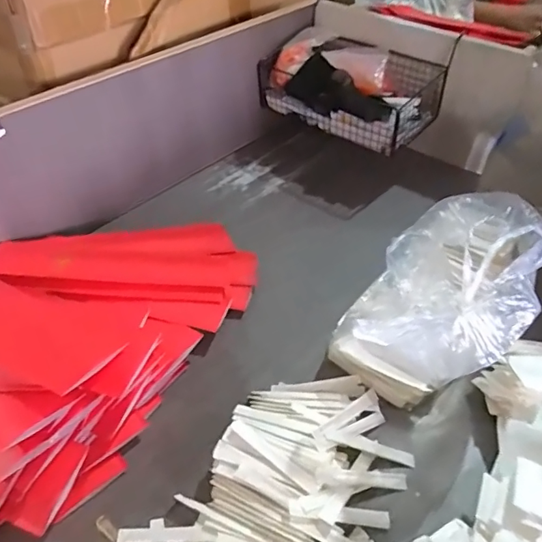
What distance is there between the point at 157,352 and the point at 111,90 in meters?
0.35

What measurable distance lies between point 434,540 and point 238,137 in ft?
2.25

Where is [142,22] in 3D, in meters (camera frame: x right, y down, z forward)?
(-0.176, -0.341, 0.667)

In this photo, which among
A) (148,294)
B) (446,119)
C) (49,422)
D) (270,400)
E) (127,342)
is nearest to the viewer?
(49,422)

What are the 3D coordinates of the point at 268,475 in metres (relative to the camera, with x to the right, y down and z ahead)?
(-0.003, 0.178, 0.424)

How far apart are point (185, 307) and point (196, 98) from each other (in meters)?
0.35

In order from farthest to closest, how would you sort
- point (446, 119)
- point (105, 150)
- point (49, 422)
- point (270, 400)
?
point (446, 119) → point (105, 150) → point (270, 400) → point (49, 422)

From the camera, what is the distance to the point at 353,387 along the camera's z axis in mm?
511

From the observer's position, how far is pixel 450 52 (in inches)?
29.41

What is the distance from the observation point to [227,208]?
2.490 feet

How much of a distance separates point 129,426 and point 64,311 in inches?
5.15

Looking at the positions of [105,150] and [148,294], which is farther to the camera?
[105,150]

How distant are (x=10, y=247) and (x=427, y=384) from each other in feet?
1.67

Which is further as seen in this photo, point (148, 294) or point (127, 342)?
point (148, 294)

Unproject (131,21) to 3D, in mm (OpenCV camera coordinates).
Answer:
(-190, -339, 661)

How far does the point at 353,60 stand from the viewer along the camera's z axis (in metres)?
0.79

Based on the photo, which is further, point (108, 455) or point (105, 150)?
point (105, 150)

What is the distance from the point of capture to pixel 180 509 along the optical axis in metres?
0.43

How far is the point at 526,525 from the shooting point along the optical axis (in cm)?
34.9

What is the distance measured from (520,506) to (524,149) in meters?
0.53

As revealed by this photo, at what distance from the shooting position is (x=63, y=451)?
1.394ft

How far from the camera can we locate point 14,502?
1.334ft

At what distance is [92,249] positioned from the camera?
0.61 meters
